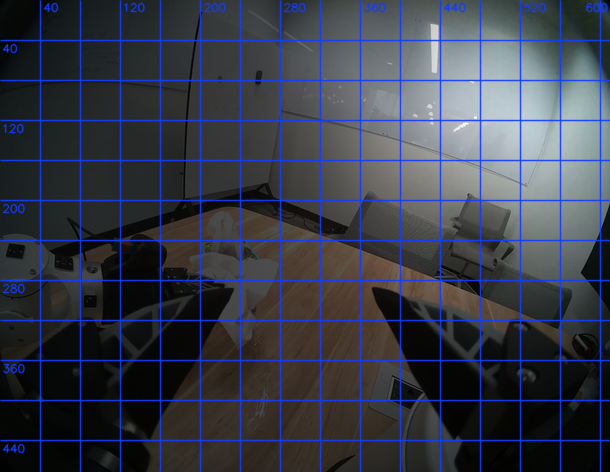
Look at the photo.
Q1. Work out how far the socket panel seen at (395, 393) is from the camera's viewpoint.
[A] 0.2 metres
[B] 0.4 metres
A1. [B] 0.4 metres

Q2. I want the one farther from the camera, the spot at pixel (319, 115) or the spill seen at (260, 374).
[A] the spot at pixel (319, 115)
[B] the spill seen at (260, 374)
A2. [A] the spot at pixel (319, 115)

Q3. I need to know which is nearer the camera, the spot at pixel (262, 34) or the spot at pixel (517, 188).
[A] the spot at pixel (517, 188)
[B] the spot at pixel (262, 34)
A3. [A] the spot at pixel (517, 188)

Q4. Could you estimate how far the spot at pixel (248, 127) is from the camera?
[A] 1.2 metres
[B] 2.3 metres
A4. [B] 2.3 metres

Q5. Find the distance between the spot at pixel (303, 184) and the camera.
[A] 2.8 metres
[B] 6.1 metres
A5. [A] 2.8 metres

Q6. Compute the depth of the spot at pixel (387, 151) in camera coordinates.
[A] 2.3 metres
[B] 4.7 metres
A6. [A] 2.3 metres

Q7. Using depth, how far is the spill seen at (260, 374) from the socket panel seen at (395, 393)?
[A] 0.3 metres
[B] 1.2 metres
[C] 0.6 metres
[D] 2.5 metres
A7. [A] 0.3 metres

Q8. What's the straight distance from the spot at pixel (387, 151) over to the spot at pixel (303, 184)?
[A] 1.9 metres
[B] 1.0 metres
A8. [B] 1.0 metres

